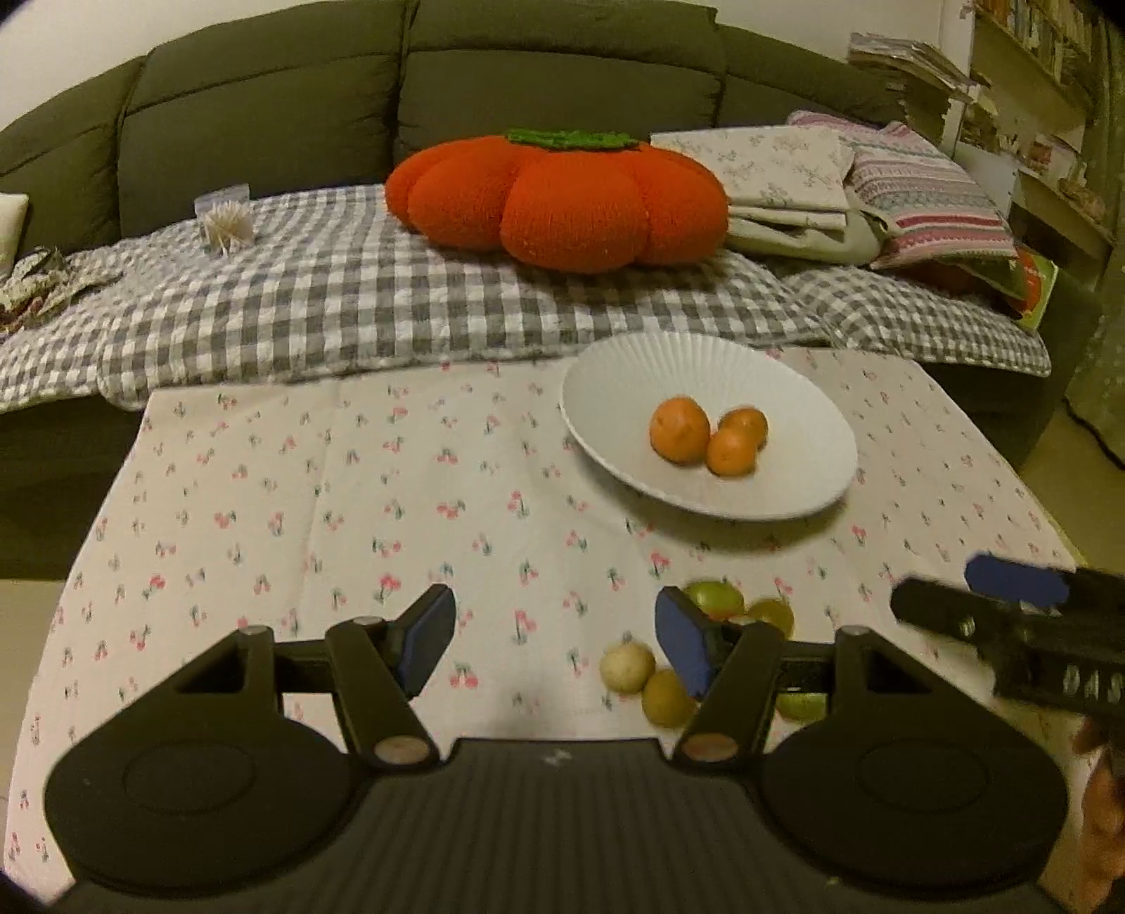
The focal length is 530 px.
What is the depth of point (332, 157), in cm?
70.9
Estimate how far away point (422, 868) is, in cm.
4.0
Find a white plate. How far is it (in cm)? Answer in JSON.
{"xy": [615, 385], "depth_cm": 38.0}
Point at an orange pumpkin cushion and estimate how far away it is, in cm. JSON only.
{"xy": [571, 211], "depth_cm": 39.4}
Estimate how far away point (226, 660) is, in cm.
7.7
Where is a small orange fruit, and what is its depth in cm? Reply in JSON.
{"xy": [677, 427], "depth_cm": 33.1}
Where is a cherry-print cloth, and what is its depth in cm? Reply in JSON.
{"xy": [302, 509], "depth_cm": 30.2}
